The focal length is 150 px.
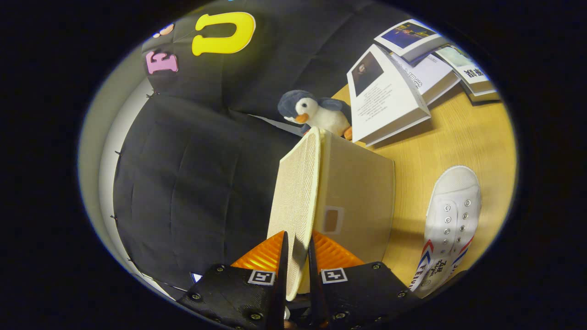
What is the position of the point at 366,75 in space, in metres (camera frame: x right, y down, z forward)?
(0.150, -0.244, 0.244)

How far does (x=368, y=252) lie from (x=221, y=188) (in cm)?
86.2

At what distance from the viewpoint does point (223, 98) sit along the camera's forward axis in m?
0.73

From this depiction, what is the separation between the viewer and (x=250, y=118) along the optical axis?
91.3 cm

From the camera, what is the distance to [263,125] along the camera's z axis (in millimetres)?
940

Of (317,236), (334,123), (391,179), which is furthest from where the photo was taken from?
(334,123)

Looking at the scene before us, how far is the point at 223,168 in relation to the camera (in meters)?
0.84

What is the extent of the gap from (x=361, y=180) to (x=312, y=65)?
1.784 feet

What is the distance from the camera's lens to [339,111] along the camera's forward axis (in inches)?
13.59

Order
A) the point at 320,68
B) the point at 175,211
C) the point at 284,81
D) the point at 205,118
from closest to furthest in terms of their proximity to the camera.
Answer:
the point at 320,68 < the point at 284,81 < the point at 175,211 < the point at 205,118

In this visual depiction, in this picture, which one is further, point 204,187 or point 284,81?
point 204,187

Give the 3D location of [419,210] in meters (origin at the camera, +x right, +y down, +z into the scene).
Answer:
(0.191, 0.072, 0.174)

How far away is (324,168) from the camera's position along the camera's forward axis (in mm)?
147

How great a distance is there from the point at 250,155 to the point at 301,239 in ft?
2.82

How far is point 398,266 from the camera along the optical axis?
159mm

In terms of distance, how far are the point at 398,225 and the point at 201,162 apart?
984 mm

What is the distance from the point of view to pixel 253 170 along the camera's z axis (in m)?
0.90

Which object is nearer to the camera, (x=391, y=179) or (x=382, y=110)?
(x=382, y=110)

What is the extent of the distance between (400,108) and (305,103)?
8.50 inches

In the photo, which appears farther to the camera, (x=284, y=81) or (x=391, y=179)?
(x=284, y=81)

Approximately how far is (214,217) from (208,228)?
10.2 cm

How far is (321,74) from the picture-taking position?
480mm

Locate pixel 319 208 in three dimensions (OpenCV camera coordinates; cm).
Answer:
(1.9, 4.0, 13.6)
